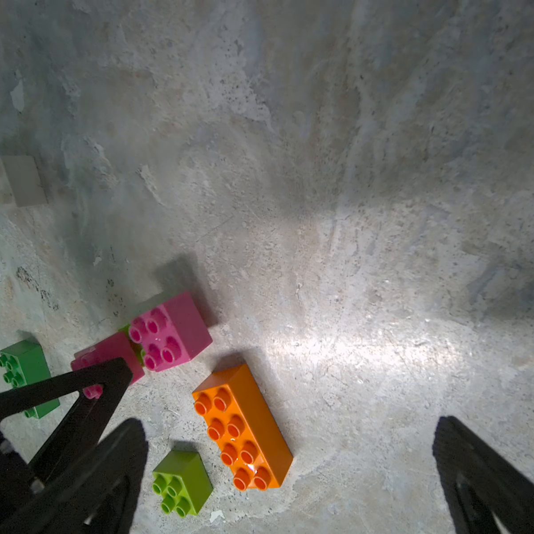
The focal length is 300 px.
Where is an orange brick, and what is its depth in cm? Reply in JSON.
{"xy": [243, 430], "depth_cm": 16.8}
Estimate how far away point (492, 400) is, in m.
0.127
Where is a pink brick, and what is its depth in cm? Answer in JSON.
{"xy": [171, 334], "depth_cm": 15.8}
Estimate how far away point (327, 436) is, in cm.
16.9
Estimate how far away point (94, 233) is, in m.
0.210
